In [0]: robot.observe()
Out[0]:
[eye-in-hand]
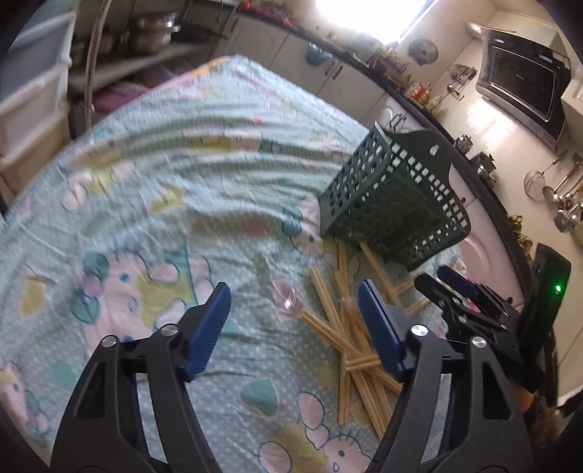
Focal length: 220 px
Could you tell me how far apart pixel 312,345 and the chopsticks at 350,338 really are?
about 44 mm
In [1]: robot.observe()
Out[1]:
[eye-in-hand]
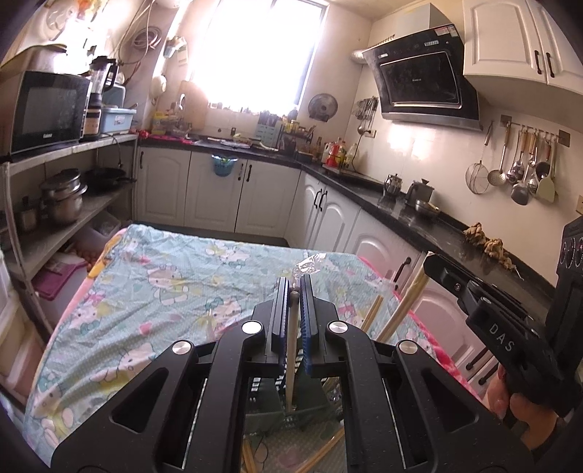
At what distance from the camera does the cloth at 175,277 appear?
about 432 mm
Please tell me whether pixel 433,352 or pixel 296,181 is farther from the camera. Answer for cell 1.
pixel 296,181
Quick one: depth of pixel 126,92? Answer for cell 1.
about 1152 mm
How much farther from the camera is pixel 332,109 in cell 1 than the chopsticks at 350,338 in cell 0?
1794 mm
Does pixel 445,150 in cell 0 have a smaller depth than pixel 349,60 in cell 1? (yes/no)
yes
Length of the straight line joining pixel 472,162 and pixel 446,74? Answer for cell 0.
about 1331 mm
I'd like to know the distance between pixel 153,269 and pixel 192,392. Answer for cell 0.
about 91 mm
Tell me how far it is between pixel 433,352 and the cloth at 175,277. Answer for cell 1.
about 593 mm
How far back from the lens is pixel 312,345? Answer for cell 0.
about 168 mm
